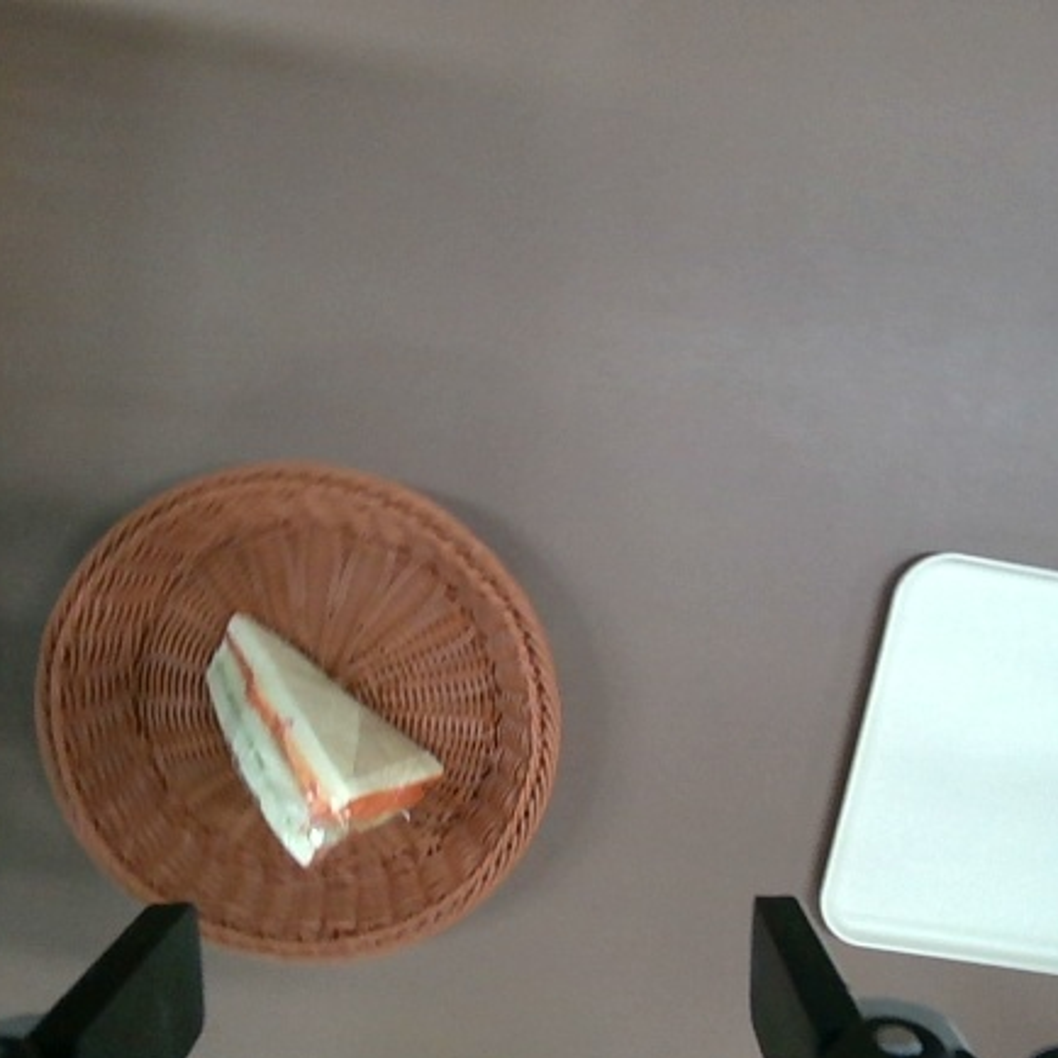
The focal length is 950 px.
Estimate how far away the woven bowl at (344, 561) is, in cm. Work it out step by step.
True size ≈ 28.9 cm
Opposite edges: (72, 577), (527, 837)
Size in the image = √((527 − 72)² + (837 − 577)²) = 524 px
Depth = focal length × true size / size in the image = 950 × 28.9 / 524 = 52.4 cm
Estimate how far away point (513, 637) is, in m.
0.527
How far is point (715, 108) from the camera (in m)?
0.533
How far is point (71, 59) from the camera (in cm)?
51.5
